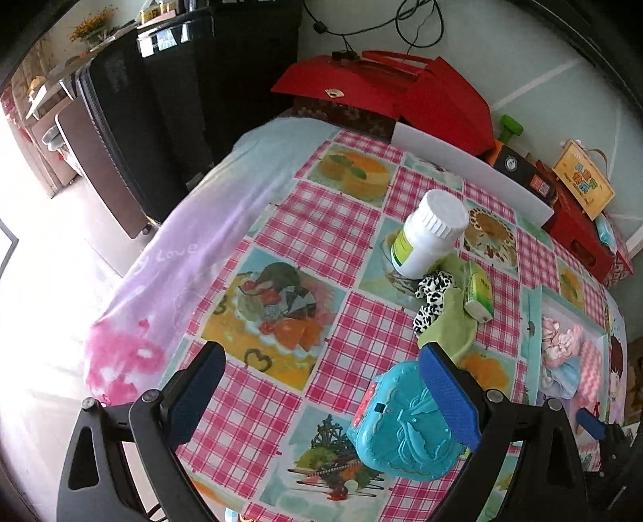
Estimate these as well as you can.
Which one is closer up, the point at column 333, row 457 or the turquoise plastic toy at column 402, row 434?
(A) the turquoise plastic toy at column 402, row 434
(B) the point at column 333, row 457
(A)
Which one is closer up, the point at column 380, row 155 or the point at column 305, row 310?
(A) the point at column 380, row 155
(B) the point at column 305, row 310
(B)
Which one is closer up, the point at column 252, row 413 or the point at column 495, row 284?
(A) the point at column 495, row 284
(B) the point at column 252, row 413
(B)
